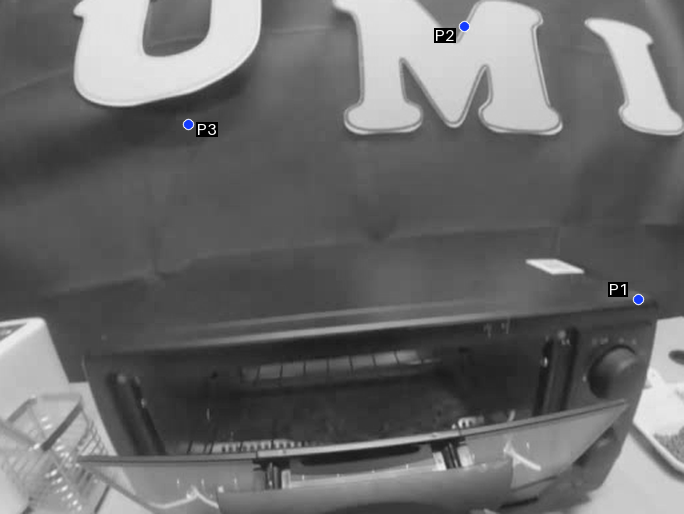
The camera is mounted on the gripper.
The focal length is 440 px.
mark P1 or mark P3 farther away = Mark P3
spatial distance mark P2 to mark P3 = 19 inches
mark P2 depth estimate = 24 inches
